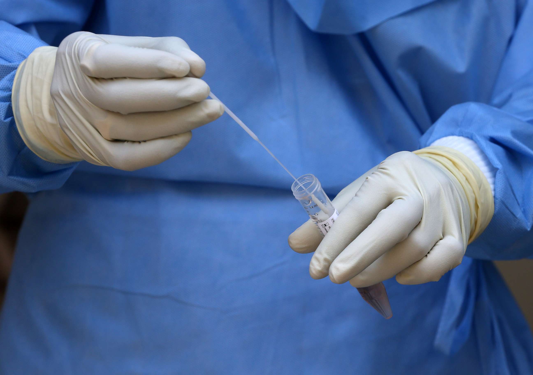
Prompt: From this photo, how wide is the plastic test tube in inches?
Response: approx. 0.7 inches

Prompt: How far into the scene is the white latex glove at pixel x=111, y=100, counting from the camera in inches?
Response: approx. 17.4 inches

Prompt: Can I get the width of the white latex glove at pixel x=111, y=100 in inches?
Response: approx. 3.7 inches

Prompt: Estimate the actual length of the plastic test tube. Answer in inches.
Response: approx. 4.6 inches

